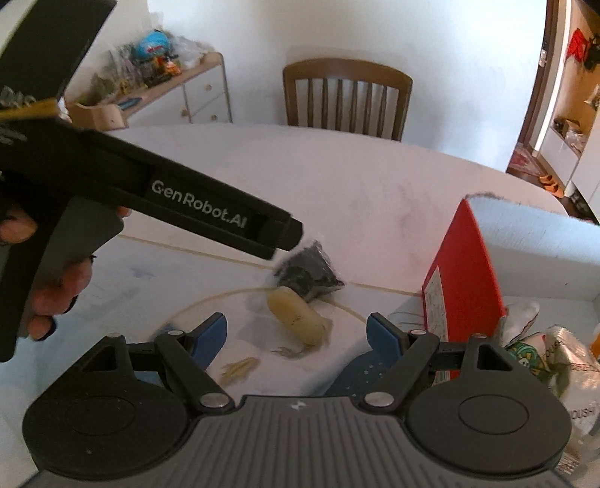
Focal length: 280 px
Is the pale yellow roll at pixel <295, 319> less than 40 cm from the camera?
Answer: Yep
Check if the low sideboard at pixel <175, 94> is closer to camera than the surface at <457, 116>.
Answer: Yep
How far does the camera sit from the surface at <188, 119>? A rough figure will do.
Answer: 85 cm
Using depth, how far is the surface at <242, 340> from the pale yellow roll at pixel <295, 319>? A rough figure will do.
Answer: 5 cm
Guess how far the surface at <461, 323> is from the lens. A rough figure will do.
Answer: 15 cm
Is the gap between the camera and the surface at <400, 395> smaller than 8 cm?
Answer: Yep
